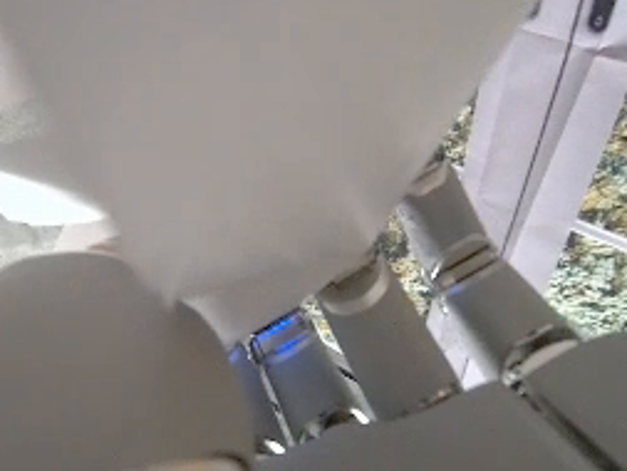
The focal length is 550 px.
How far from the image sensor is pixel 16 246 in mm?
965

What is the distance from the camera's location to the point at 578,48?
0.41 metres

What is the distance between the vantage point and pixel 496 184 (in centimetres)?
49.8

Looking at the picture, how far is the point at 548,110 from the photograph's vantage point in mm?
443

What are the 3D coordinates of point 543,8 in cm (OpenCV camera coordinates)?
(15.7, -14.2, 41.0)

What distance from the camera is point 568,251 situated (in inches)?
18.94

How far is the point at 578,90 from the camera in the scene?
422 millimetres

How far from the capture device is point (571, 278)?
0.49 m

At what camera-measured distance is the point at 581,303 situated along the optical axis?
496 mm

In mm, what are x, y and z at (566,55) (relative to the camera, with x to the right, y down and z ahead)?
(176, -114, 417)

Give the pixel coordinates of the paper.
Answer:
(229, 26)
